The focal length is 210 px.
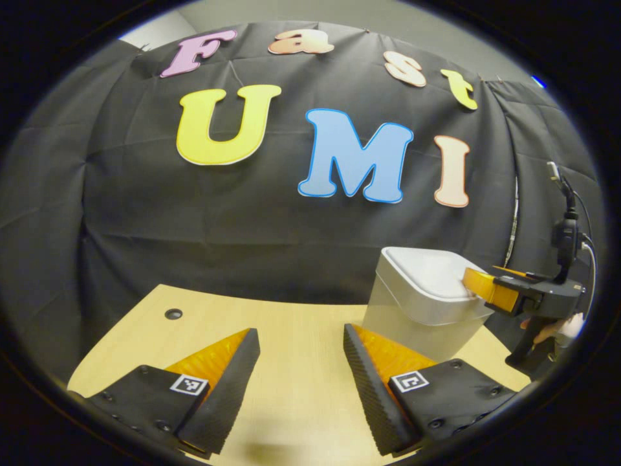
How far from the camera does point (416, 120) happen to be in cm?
63.8

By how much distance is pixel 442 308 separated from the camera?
22.4cm

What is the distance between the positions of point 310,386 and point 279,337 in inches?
7.22

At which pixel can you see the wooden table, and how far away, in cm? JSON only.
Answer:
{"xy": [285, 336], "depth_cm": 47.4}

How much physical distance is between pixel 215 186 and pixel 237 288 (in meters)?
0.400

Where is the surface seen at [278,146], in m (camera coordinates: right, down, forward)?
(-0.097, -0.310, 0.596)

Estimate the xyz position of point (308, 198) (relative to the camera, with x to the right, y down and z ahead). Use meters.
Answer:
(-0.004, -0.124, 0.645)

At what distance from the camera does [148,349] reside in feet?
0.997

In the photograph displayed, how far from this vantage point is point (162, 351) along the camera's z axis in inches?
12.53

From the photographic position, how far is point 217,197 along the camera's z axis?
597 millimetres

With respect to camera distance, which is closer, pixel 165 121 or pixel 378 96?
pixel 165 121

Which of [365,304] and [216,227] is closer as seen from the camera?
[216,227]

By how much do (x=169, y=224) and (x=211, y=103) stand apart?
0.503 m

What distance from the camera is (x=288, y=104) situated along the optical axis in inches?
22.32

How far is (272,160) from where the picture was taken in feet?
1.976

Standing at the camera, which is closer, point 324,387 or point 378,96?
point 324,387

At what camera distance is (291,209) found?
645mm

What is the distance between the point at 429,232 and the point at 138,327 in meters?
1.072
